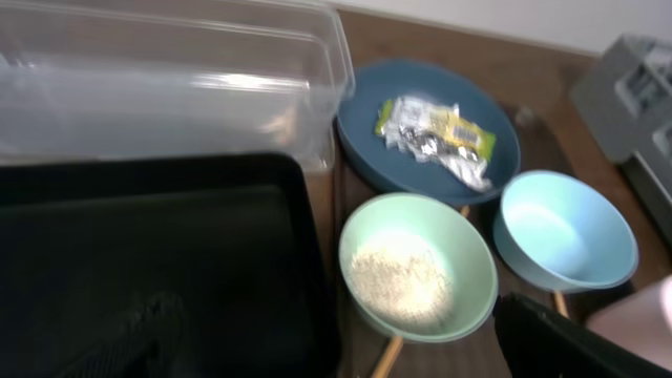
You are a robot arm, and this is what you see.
Suppose the lens faces south horizontally: is the black tray @ <190, 229> more to the west or east of the image centre?
east
If the black tray @ <190, 229> were knocked straight sideways toward the closer of the photo's left and right edges, which edge would it head for, right or left?
left
